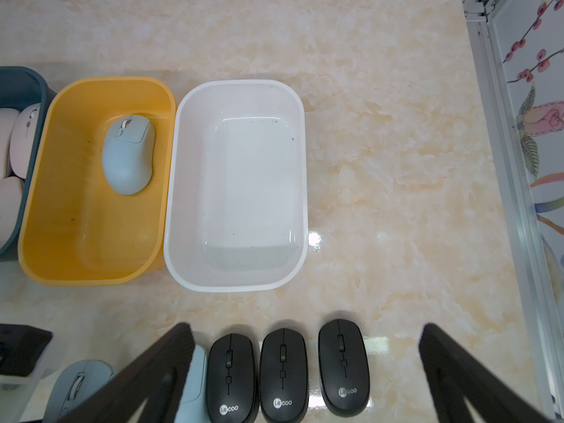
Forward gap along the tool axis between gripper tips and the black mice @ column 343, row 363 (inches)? around 4.3 inches
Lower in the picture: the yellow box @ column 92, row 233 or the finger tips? the finger tips
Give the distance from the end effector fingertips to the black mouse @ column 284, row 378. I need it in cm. around 22.4 centimetres
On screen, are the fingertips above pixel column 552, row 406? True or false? true
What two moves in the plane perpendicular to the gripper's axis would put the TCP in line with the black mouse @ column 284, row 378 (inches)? left: 1.0 inches / down: 7.9 inches
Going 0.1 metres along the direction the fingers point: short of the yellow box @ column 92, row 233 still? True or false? true
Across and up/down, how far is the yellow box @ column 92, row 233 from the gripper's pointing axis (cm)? left: 30.2 centimetres / down: 9.4 centimetres
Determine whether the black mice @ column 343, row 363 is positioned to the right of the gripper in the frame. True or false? true
